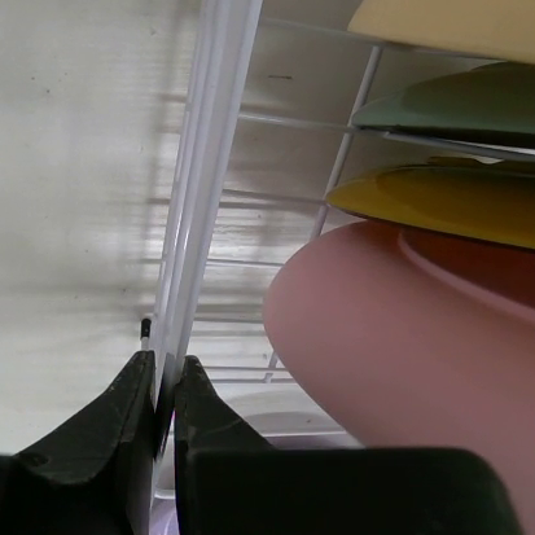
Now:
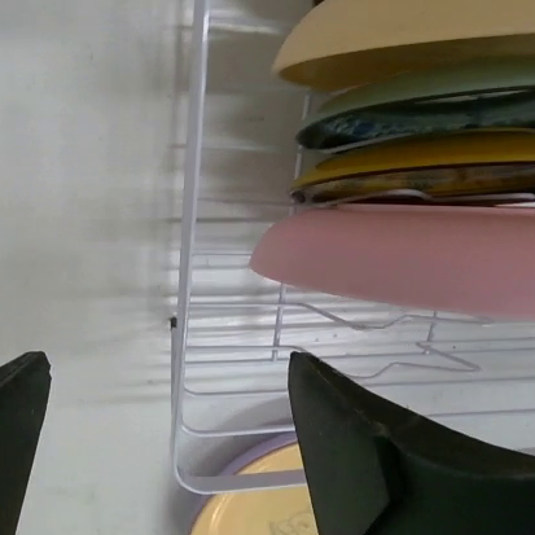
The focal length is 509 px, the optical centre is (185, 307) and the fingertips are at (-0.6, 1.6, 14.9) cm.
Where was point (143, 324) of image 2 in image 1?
[108, 326]
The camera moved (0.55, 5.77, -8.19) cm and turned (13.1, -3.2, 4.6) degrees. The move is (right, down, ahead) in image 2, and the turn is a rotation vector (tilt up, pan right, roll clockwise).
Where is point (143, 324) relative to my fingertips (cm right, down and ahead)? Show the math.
Same point in image 1: (108, 326)
Lens distortion: small
Without the rotation = (108, 326) rotated by (-13.1, 3.2, -4.6) degrees = (141, 450)
Disparity in y = 450 - 324 = 126 px
Pixels from centre = 450 - 307 = 143 px
Depth = (focal length * move down - pixels from centre * move ahead) / disparity = (509 * 5.77 - 143 * (-8.19)) / 126 = (2936.93 - (-1171.17)) / 126 = 4108.1 / 126 = 32.6 cm
Right of the camera = (x - centre x) * depth / focal length = (143 - 185) * 32.6 / 509 = -2.7 cm
Down from the camera = (y - centre y) * depth / focal length = (324 - 307) * 32.6 / 509 = 1.1 cm
From the fingertips = (right, down, depth) - fingertips = (-2.7, 1.1, 32.6) - (-0.6, 1.6, 14.9) = (-2.1, -0.5, 17.7) cm
Between the fingers? no
